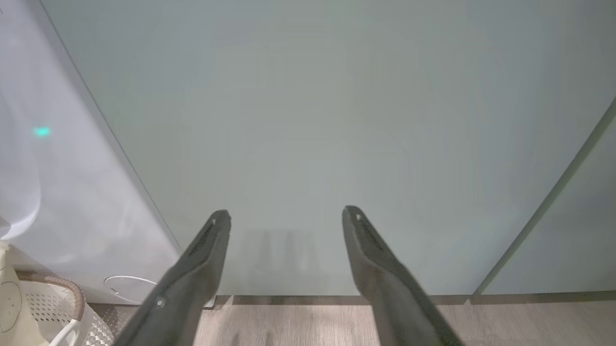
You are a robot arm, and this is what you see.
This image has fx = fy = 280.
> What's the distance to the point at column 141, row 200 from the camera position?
27.2 cm
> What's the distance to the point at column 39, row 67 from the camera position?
17.6 cm
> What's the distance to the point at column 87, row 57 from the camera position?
17.5 cm
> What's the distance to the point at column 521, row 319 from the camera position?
49.1 cm
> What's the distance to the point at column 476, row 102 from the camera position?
22.0 cm
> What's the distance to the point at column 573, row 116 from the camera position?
23.4 cm
